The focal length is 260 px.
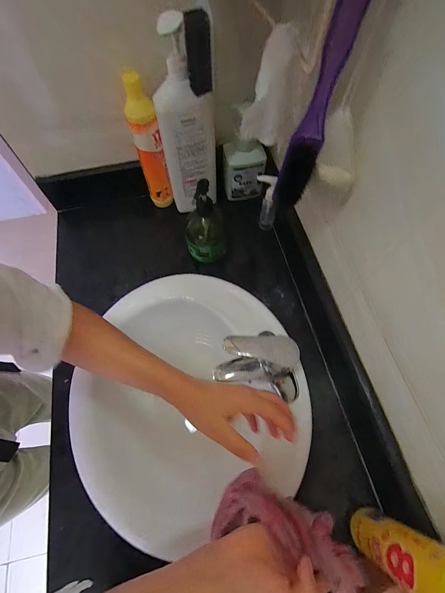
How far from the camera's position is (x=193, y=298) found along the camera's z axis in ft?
1.696

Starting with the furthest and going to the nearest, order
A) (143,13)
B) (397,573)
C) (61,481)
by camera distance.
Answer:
(143,13)
(61,481)
(397,573)

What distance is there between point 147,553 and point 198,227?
53.1cm

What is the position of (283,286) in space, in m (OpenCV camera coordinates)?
(0.122, -0.015, 0.525)

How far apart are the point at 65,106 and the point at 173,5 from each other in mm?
240

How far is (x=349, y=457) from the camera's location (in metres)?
0.390

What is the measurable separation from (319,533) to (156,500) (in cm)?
24.3

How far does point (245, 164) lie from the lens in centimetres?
57.5

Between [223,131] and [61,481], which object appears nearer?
[61,481]

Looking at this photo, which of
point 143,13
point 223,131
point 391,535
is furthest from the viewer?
point 223,131

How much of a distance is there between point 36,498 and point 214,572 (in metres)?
0.500

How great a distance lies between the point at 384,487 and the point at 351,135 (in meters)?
0.497

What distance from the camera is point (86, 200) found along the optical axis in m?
0.638

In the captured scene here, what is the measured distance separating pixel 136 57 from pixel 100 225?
1.128 ft

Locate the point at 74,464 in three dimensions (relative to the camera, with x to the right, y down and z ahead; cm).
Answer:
(-24.3, 27.9, 38.6)

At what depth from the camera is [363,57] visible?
26.8cm

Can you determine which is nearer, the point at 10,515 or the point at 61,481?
the point at 61,481

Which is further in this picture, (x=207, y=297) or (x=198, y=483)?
(x=207, y=297)

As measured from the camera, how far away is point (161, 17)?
411 mm

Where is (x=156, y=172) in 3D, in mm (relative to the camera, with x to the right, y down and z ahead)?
(-139, -253, 569)

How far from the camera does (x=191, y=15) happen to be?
0.386 meters

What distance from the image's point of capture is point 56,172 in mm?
579

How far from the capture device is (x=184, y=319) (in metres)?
0.514
